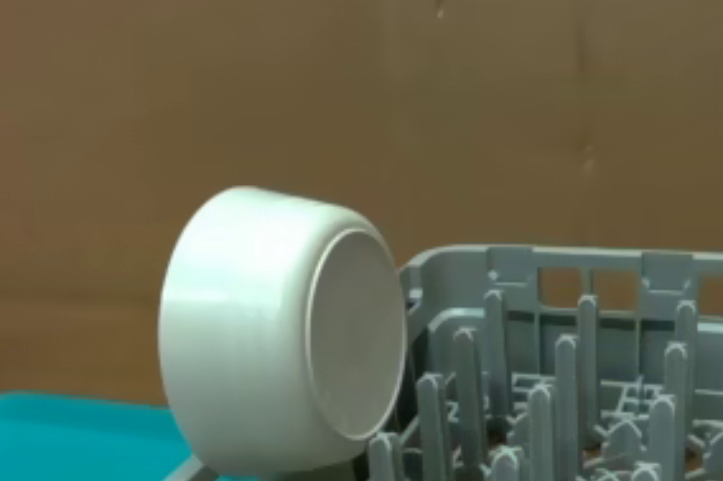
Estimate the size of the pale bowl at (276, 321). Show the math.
Physical span ≈ 10.5 cm
Opposite edges: (272, 477), (290, 196)
Apparent span = √((290 - 272)² + (477 - 196)²) = 282 px
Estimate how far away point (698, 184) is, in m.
0.573
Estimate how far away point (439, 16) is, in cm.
58.4
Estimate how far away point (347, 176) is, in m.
0.661
